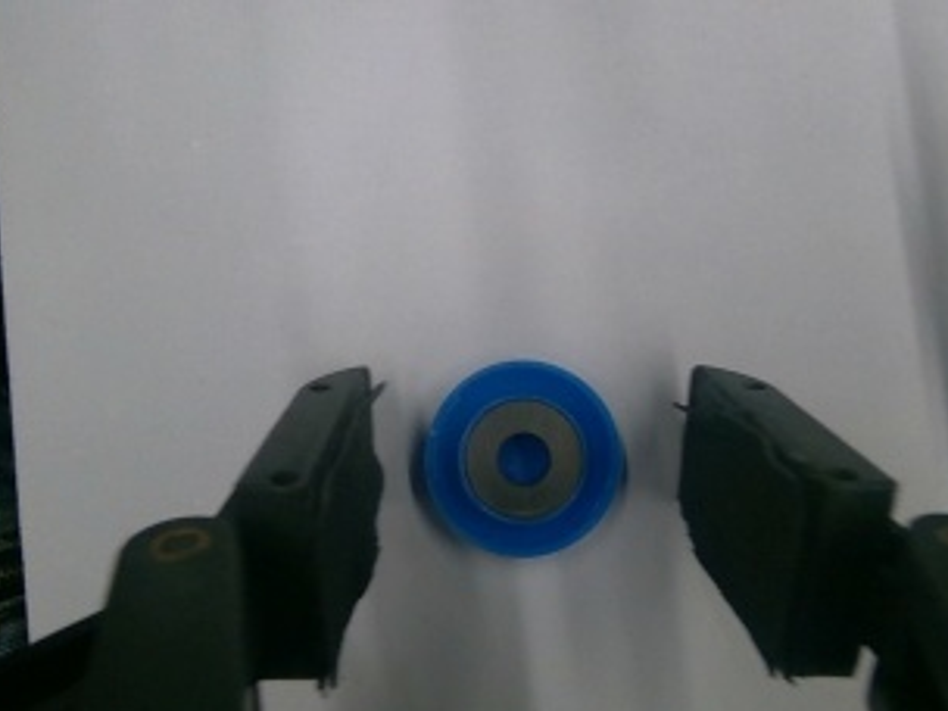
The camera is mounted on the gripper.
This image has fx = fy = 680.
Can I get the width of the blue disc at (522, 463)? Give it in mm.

29 mm

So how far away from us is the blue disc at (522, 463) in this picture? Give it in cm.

Depth: 10.2 cm.

